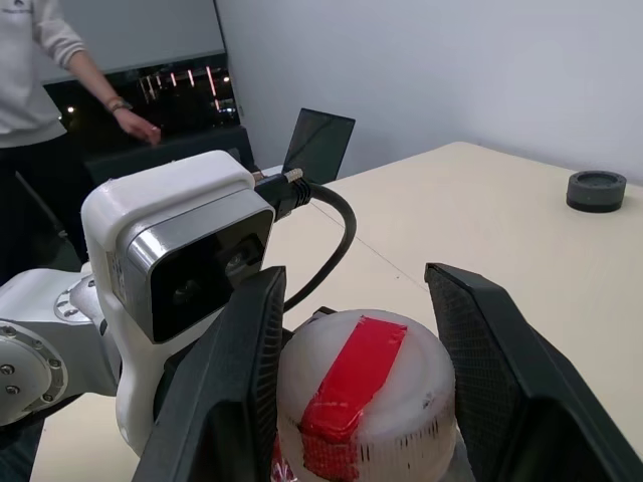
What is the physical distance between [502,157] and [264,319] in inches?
29.69

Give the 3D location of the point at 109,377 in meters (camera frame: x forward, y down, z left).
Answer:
(0.191, 0.065, 0.099)

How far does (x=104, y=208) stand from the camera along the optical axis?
0.10 meters

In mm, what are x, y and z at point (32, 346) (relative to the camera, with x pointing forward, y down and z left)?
(184, 49, 131)

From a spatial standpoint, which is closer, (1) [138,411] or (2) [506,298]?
(2) [506,298]

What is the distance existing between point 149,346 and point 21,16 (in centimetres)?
124.9

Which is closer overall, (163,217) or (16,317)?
(163,217)

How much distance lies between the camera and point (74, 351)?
18.6cm

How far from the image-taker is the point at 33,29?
1027 mm

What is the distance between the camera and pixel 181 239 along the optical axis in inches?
4.04

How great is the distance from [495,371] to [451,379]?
0.052ft

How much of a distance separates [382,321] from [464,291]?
19 mm

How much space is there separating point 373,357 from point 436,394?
0.045ft

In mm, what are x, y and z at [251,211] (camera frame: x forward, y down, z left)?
(115, -9, 18)

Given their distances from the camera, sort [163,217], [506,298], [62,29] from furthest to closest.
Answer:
[62,29] → [163,217] → [506,298]

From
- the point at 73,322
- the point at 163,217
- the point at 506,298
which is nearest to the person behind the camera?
the point at 506,298

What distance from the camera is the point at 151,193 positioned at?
0.351ft

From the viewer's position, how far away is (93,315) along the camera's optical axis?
17.9 cm

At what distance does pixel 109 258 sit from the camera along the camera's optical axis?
11.0 centimetres

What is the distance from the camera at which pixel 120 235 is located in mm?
103

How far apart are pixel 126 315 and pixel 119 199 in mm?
40

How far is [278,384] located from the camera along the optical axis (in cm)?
8.2

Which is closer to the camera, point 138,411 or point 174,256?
point 174,256
